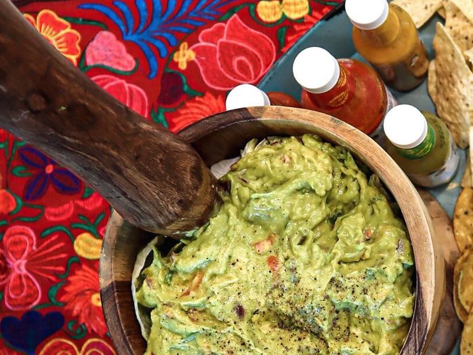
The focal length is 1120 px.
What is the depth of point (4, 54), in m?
0.449
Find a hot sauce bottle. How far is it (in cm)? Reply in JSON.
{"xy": [387, 38], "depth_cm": 62.4}
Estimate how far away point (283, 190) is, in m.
0.555
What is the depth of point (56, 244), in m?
0.758
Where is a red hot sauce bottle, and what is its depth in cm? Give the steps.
Location: (342, 89)
Opposite edges: (295, 59), (384, 116)
Apparent size = √((384 - 295)² + (116 - 59)²) = 106 px
True size ≈ 5.8 cm
Distance = focal length × true size / apparent size = 1120 × 5.8 / 106 = 61.3 cm
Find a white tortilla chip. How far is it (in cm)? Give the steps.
Location: (453, 88)
Opposite edges: (438, 23), (466, 147)
Apparent size = √((466 - 438)² + (147 - 23)²) = 127 px
True size ≈ 7.5 cm
Distance = focal length × true size / apparent size = 1120 × 7.5 / 127 = 66.1 cm
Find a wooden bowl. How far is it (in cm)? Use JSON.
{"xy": [223, 147], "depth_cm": 59.9}
